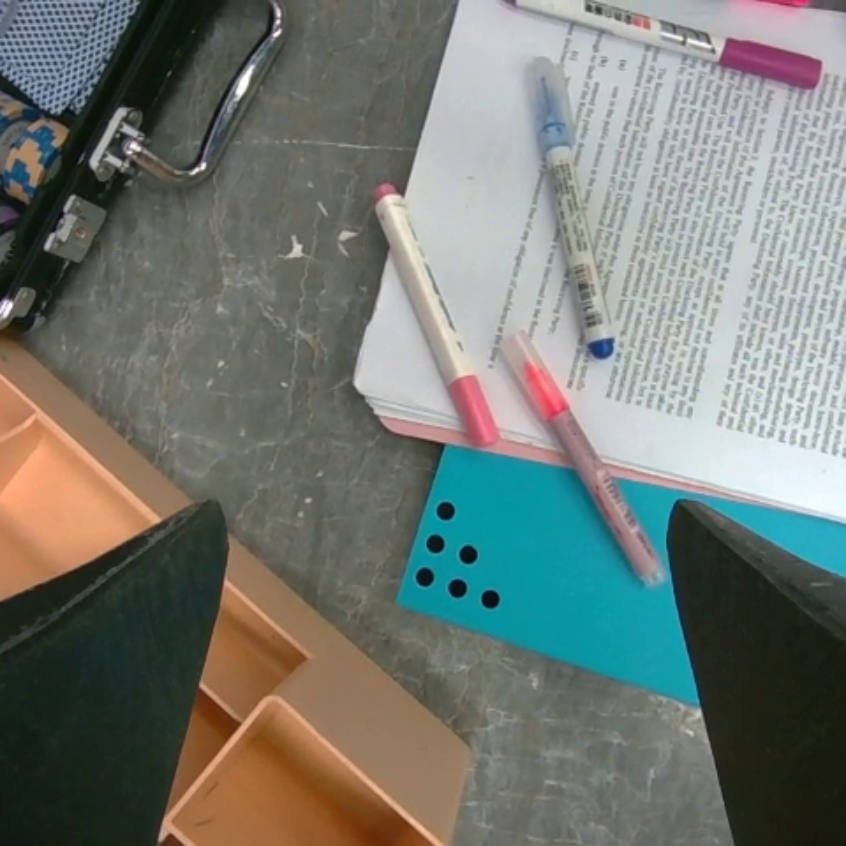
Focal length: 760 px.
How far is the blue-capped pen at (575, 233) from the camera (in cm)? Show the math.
Real size ≈ 13.6 cm
Opposite edges: (542, 58), (600, 358)
Size in the image = √((600 − 542)² + (358 − 58)²) = 306 px
Distance = focal length × real size / size in the image = 760 × 13.6 / 306 = 33.8 cm
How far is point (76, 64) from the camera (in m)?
0.347
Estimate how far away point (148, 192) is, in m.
0.369
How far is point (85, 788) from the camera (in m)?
0.092
